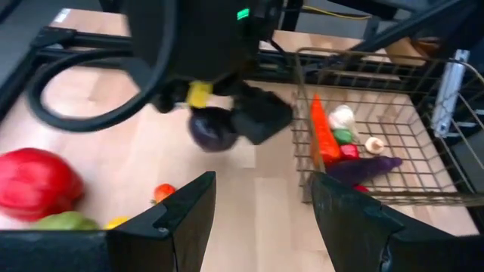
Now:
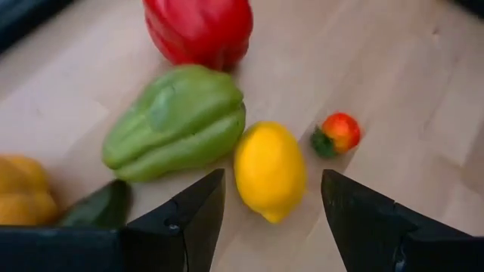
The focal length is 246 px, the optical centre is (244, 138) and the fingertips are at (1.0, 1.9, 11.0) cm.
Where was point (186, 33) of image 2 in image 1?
[28, 204]
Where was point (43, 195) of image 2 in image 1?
out of view
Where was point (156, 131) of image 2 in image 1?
out of view
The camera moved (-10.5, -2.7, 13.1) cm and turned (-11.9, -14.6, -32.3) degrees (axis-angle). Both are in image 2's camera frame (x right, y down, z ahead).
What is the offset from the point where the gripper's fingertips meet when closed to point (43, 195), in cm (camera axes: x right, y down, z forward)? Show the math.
In image 1: out of view, so can't triangulate
Estimated depth ≈ 15.1 cm
Right of the camera ≈ -12.5 cm
Down from the camera ≈ 3.5 cm
From the fingertips = (right, down, depth) − fingertips = (-12.5, 3.5, 15.1) − (1.0, 1.9, 11.0) = (-13.5, 1.6, 4.1) cm
Would closing now pinch that exact spot? no
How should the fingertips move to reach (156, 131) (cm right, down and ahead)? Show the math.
In image 1: out of view, so can't triangulate
Estimated depth ≈ 15.1 cm
Right of the camera = (x − centre x) × depth ÷ focal length = (156 − 244) × 15.1 ÷ 246 = -5.4 cm
Down from the camera = (y − centre y) × depth ÷ focal length = (131 − 138) × 15.1 ÷ 246 = -0.4 cm
From the fingertips = (right, down, depth) − fingertips = (-5.4, -0.4, 15.1) − (1.0, 1.9, 11.0) = (-6.4, -2.3, 4.1) cm
Would closing now pinch that exact spot? no
